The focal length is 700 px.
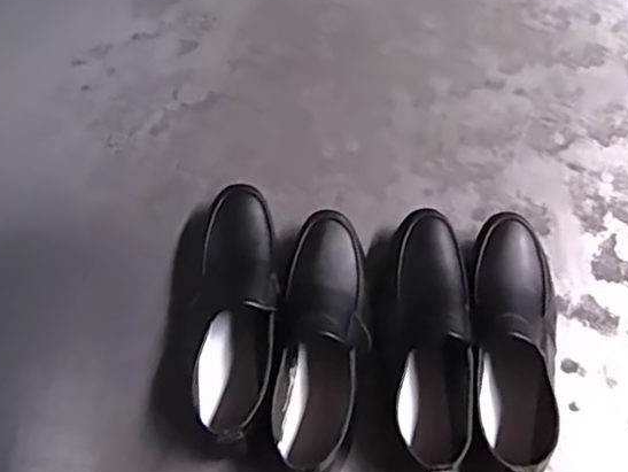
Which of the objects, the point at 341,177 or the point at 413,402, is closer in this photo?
the point at 413,402

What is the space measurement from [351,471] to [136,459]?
21.5 centimetres

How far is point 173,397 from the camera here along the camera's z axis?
0.720 m

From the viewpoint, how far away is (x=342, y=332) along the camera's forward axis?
0.698 metres

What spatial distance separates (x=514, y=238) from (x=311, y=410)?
0.296m

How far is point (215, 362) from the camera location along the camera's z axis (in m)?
0.732

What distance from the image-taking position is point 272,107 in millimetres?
907

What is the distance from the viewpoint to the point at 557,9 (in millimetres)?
1009

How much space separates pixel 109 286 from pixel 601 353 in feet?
1.815

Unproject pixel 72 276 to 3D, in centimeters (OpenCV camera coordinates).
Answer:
(-27.4, 4.5, 79.8)

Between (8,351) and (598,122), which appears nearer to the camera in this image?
(8,351)

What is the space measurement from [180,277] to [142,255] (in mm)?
67

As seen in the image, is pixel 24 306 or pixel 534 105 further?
pixel 534 105

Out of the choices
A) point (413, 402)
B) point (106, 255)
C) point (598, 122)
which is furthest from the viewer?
point (598, 122)

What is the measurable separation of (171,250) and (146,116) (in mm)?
204

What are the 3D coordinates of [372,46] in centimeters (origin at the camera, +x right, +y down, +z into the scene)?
(8.2, -26.6, 96.1)

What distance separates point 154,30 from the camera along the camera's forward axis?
972 millimetres

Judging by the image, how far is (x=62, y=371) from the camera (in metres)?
0.747

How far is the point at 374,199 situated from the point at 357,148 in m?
0.076

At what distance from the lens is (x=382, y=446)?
711 millimetres

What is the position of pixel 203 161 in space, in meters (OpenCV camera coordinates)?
(-0.138, -0.094, 0.870)

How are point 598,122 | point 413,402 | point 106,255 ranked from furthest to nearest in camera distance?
point 598,122, point 106,255, point 413,402

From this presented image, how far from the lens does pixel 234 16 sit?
39.24 inches
